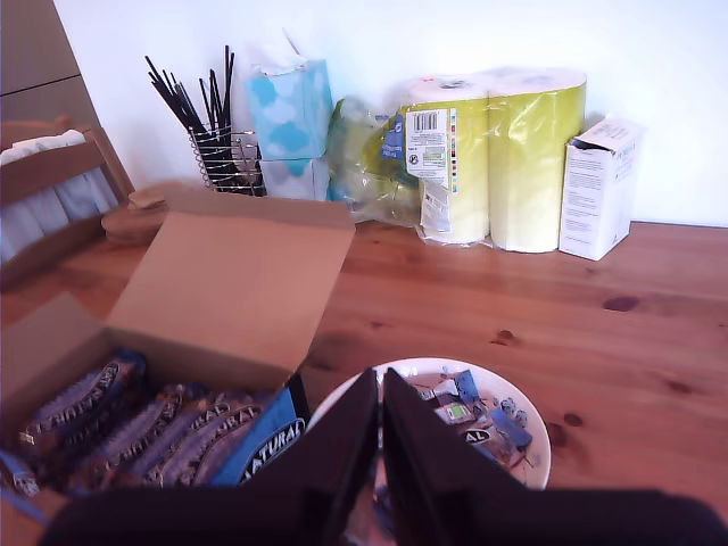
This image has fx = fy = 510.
Is the plate at x=537, y=447 more than 20 centimeters from where the picture was taken? Yes or no? -> yes
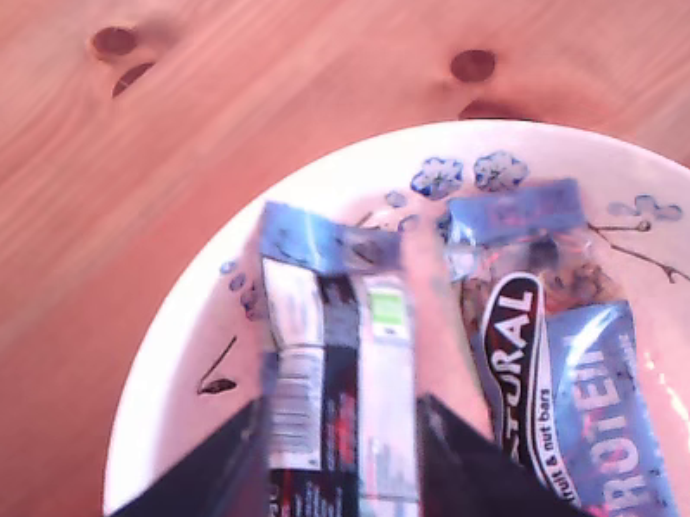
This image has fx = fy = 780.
Is the spot at x=272, y=149 more than 50 centimeters from where the picture was taken? Yes or no? -> no
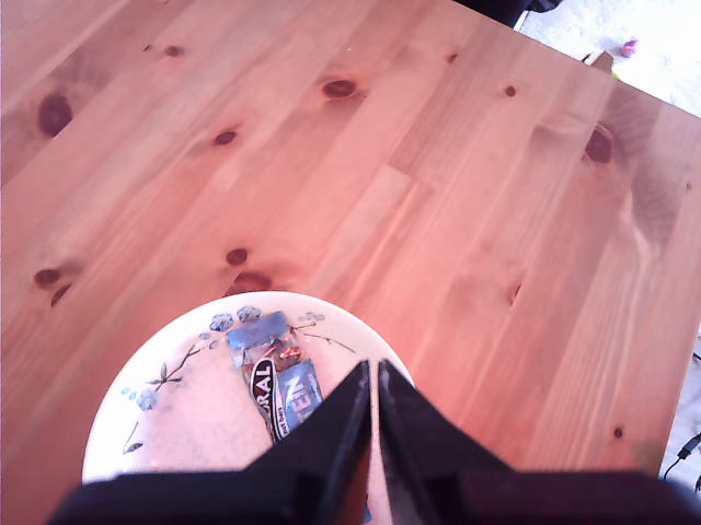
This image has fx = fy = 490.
Is the spot at x=265, y=187 more than 30 centimeters from where the picture was taken? Yes or no? -> yes
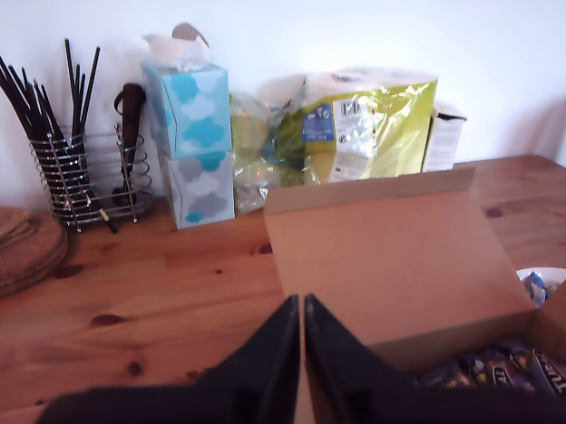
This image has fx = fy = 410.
Is the box at x=391, y=259 more than 90 centimeters from where the picture was taken? Yes or no? -> no
